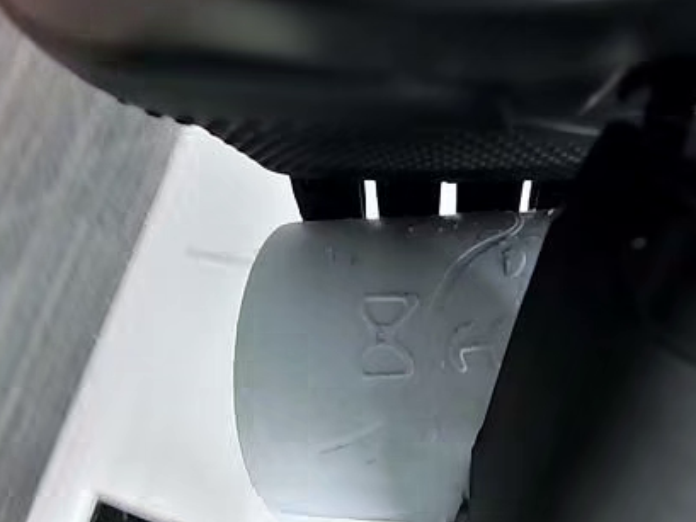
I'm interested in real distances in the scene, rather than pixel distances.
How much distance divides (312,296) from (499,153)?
1.59 inches

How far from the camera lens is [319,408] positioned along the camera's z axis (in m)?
0.086

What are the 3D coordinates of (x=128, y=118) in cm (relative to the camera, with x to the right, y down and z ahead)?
(-36.4, -23.8, 98.8)

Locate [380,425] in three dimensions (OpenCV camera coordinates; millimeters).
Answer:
(5, 27, 82)

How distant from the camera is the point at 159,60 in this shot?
0.185 feet

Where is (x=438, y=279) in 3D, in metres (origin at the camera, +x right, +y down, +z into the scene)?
(0.016, 0.003, 0.086)

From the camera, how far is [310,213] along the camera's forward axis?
0.360 ft

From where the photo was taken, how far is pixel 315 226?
10.0 cm

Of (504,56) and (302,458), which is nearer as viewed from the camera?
(504,56)

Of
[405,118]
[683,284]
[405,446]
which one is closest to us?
[683,284]

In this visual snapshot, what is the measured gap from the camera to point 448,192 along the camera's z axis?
0.105 metres

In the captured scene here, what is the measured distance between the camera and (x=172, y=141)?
1045mm

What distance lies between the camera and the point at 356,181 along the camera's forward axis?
98 millimetres

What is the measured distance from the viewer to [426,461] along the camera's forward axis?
7.9cm

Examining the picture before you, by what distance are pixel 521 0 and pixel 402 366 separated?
0.056 metres

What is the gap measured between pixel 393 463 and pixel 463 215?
46mm

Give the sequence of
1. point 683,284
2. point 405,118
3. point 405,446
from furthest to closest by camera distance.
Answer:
point 405,446 > point 405,118 > point 683,284

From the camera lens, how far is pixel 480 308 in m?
0.081

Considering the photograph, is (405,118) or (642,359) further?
(405,118)

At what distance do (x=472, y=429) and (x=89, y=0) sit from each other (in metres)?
0.070

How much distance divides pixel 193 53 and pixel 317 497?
0.071 metres

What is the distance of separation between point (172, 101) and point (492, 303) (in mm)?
52

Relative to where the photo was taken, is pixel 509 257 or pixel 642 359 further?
pixel 509 257
